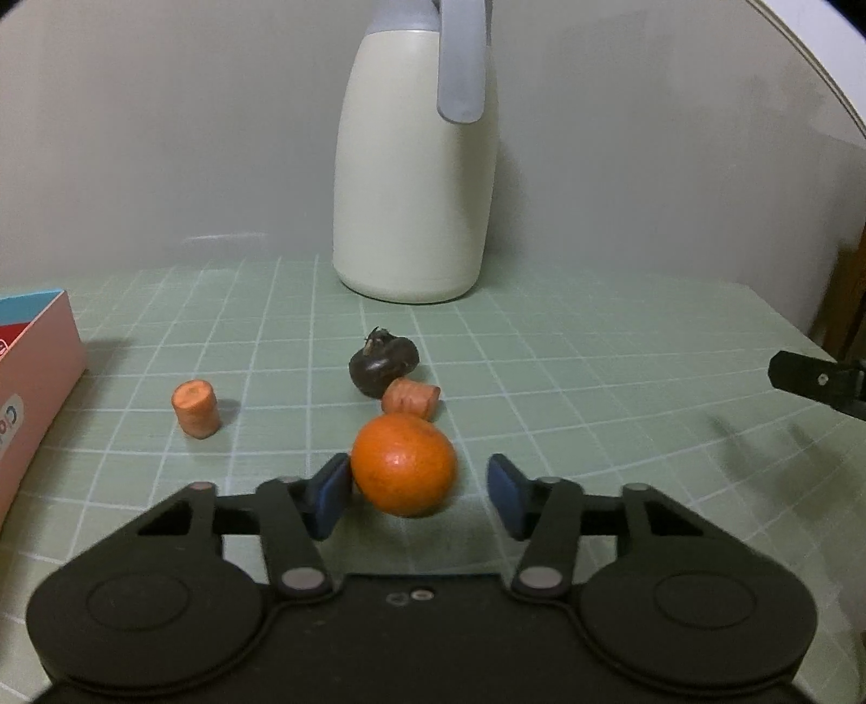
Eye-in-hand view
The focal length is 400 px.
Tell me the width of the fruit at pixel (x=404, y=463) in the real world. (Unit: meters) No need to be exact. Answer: 0.04 m
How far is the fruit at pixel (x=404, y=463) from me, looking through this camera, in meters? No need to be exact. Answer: 0.14 m
